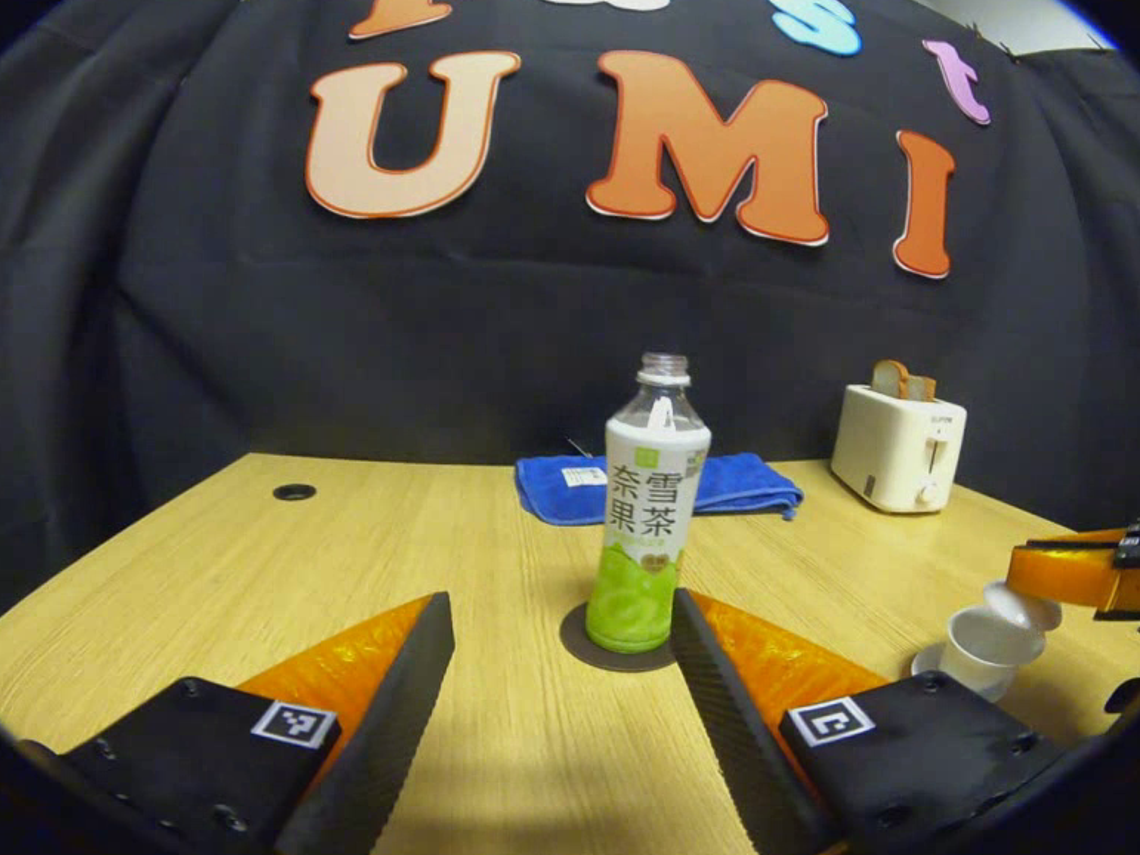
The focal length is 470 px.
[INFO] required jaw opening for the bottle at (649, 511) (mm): 54
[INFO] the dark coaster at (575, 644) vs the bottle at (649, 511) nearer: bottle
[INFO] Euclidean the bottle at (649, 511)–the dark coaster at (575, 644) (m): 0.15
